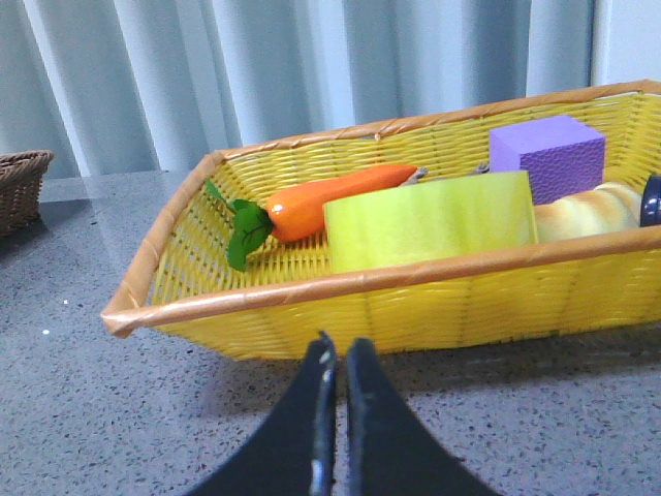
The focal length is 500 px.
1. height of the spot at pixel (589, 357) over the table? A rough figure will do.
0 cm
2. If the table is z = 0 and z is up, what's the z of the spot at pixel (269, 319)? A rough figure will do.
5 cm
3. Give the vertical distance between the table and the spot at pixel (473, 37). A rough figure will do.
12 cm
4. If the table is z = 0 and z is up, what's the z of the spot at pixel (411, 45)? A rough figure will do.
12 cm
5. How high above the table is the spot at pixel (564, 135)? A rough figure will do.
7 cm
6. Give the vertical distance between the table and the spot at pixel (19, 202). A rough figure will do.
3 cm
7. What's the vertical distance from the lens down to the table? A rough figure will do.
17 cm
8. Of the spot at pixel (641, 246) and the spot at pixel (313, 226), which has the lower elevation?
the spot at pixel (313, 226)
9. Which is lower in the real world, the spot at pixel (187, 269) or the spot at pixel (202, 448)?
the spot at pixel (202, 448)
